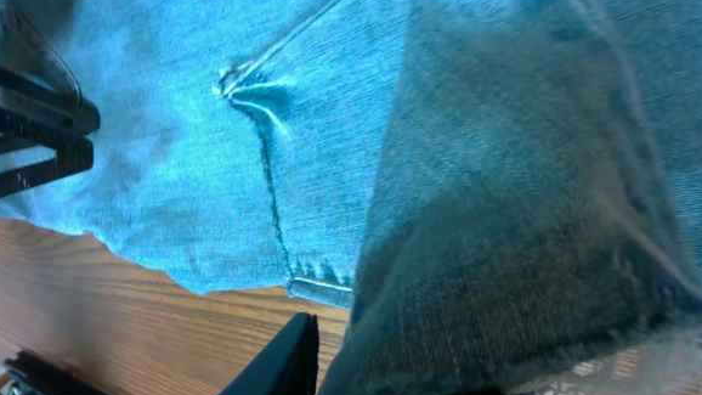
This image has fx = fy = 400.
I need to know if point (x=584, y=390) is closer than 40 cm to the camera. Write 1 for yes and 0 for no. 1
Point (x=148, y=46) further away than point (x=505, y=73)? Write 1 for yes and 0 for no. 1
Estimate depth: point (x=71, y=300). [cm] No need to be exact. 40
